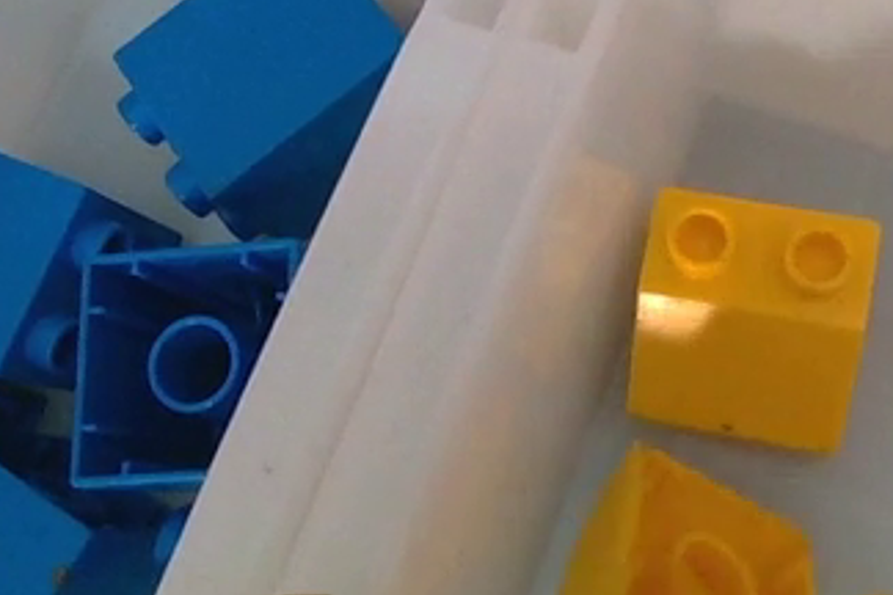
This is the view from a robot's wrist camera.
If the blue lego at (260, 75) were pushed to the left in the image, would it end up nearer the photo's centre?
A. no B. yes

A.

If you reflected this image in a mirror held along its side edge, would the reflection show the blue lego at (260, 75) to the left or right of the yellow lego at (756, 293)?
A. left B. right

B.

